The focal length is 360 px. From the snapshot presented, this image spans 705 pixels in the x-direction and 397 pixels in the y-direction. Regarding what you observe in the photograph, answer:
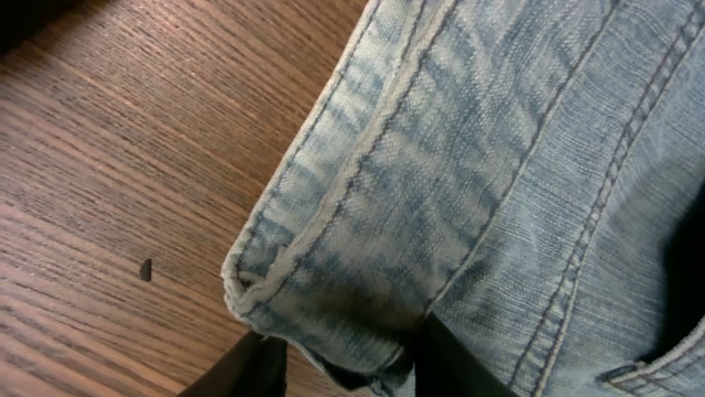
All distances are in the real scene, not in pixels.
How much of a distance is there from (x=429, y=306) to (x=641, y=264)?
0.281ft

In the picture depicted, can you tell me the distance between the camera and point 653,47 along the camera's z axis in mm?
111

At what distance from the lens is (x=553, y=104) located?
106 mm

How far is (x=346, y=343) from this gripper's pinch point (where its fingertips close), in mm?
6

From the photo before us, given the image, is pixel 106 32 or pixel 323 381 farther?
pixel 323 381

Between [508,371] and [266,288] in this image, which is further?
[508,371]

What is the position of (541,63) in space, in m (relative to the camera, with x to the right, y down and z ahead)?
(0.055, -0.039, 0.103)

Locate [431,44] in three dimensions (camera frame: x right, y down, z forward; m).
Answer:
(0.021, -0.041, 0.094)

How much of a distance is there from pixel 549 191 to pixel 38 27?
0.142 metres

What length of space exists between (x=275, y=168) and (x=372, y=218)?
0.100ft

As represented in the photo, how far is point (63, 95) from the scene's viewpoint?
0.085m

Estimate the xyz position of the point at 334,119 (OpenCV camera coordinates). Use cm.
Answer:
(-0.5, -2.1, 9.6)

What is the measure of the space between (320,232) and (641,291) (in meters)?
0.122

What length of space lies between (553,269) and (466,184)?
0.045m

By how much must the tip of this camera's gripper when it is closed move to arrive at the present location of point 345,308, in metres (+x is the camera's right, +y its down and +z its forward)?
(-0.001, -0.004, 0.001)

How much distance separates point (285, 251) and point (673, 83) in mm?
134

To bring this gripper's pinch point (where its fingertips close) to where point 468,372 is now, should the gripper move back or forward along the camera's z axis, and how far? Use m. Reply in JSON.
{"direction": "back", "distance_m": 0.034}

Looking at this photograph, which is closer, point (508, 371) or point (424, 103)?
point (424, 103)

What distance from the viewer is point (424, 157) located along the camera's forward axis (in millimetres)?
98

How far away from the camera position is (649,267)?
12.9 cm

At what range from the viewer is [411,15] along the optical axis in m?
0.098

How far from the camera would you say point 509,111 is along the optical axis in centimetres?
10.3

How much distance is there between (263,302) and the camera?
0.301 feet

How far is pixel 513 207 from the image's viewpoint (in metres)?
0.108

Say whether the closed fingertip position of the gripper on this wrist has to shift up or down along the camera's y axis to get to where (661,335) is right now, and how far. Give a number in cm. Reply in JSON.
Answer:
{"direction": "down", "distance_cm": 1.8}
